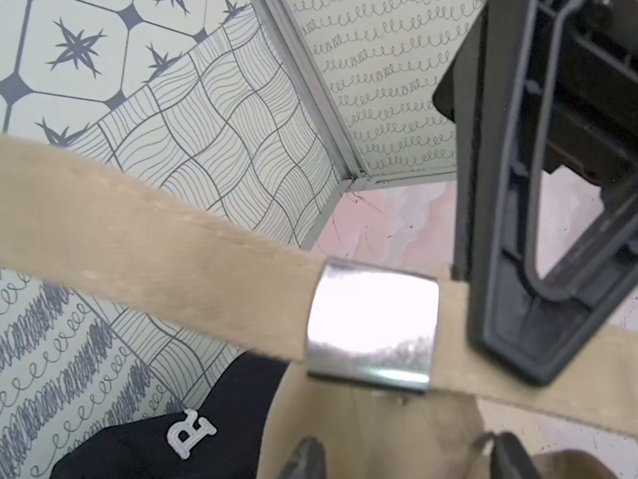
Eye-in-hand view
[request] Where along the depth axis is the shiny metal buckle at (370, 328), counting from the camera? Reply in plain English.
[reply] Around 8.5 centimetres.
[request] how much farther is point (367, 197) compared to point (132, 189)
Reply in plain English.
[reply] Around 61.7 centimetres deeper.
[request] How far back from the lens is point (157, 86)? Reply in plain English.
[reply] Its depth is about 55.5 centimetres.
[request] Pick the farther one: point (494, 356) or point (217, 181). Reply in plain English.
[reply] Point (217, 181), it's more distant.
